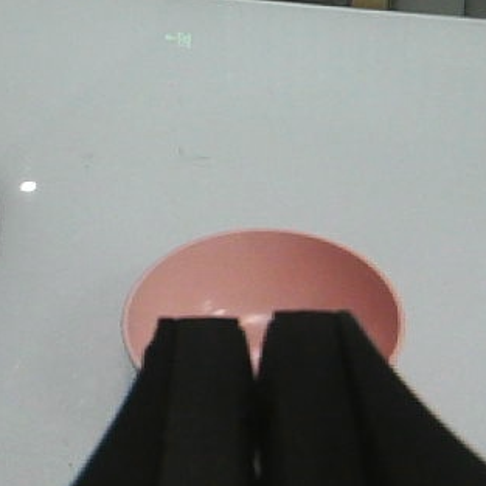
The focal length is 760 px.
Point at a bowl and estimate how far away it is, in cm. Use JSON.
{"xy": [244, 275], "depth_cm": 42.1}
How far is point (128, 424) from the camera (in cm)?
8.6
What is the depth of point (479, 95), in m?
0.708
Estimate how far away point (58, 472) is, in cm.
35.7
